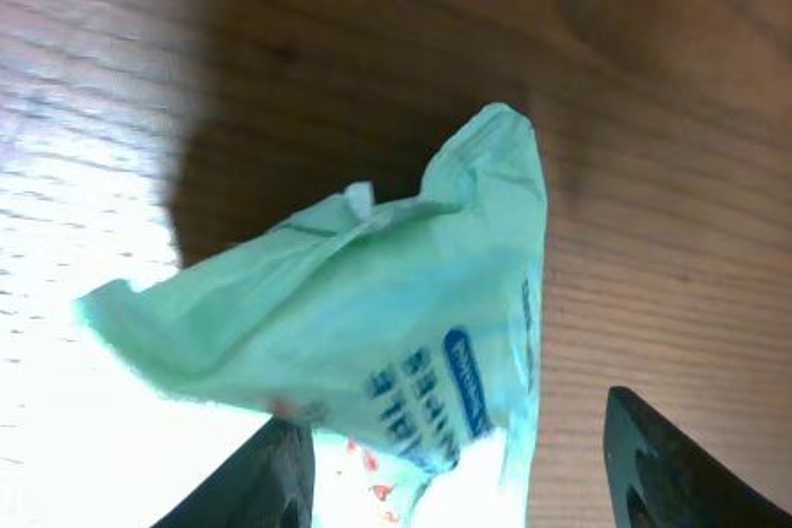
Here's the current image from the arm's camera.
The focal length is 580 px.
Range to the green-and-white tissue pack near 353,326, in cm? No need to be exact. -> about 9 cm
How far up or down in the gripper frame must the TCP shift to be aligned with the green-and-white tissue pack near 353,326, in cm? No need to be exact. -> up by 2 cm
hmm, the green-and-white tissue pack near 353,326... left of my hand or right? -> left
